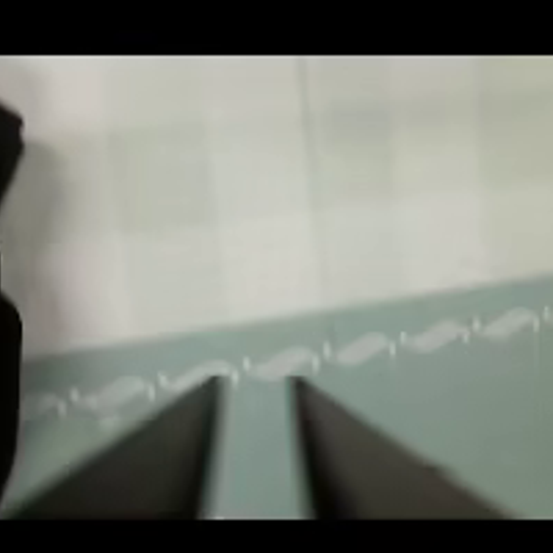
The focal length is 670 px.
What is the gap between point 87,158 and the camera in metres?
0.264

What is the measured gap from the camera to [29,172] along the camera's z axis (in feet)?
0.850

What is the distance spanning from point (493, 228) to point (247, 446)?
147 millimetres

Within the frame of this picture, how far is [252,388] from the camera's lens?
0.918 ft

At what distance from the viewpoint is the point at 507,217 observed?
30.3 cm

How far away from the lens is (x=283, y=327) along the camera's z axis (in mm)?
282

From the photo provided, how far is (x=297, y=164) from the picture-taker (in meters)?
0.281

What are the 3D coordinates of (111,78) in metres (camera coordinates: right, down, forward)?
(-0.065, -0.078, 0.264)

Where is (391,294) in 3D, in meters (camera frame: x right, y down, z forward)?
(0.050, 0.008, 0.292)

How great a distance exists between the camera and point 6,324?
25.6cm

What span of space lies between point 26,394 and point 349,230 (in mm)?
149

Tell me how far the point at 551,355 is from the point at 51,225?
229 millimetres

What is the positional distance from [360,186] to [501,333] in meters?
0.094

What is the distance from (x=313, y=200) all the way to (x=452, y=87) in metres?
0.080

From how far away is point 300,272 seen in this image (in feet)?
0.931

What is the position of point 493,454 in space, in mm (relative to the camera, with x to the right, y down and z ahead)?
(99, 82, 302)

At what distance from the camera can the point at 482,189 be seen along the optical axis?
0.300 metres

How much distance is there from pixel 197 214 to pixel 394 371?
11.0cm
